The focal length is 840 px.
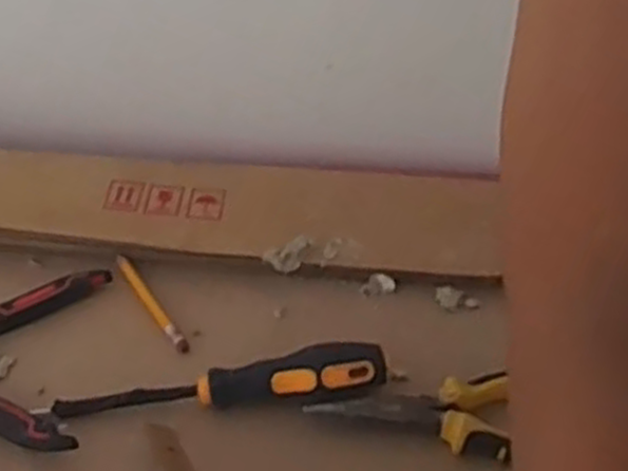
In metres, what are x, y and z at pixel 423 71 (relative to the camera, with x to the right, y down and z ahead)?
(0.071, -0.109, 0.564)

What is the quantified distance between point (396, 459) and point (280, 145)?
23.9cm

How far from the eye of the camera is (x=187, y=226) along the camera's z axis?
57.5 cm

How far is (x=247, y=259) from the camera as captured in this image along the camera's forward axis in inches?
22.14

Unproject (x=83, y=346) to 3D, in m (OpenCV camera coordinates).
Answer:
(-0.146, 0.070, 0.527)

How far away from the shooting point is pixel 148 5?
0.560 meters

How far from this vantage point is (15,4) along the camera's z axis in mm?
565

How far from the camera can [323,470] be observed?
47.3 cm

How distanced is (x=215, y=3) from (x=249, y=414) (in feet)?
0.894

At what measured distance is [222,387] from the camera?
19.28 inches

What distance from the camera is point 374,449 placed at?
19.00 inches

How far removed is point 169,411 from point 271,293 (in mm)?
107

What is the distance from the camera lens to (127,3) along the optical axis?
21.94 inches

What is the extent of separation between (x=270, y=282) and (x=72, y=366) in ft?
0.451

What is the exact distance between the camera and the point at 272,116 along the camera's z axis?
0.601 meters

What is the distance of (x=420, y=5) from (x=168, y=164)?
0.691 ft

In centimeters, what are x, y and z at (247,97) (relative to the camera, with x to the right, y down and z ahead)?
(-4.8, -9.9, 59.7)
